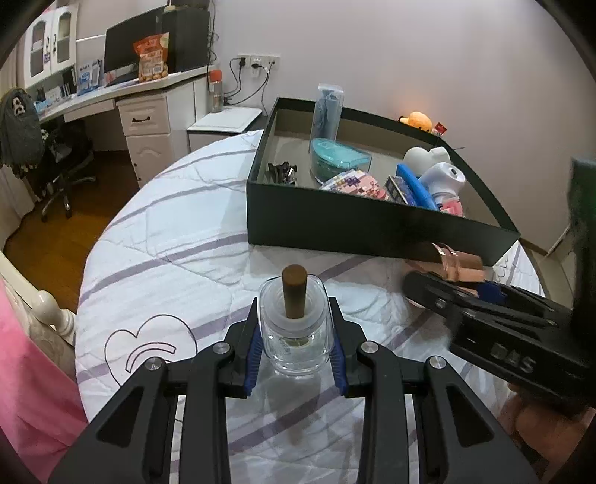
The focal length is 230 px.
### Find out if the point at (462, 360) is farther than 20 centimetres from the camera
no

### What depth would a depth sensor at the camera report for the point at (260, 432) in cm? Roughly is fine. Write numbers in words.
nine centimetres

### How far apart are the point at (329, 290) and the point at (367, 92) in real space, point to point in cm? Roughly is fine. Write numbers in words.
one hundred thirty-two centimetres

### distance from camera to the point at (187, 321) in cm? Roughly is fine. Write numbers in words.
twelve centimetres

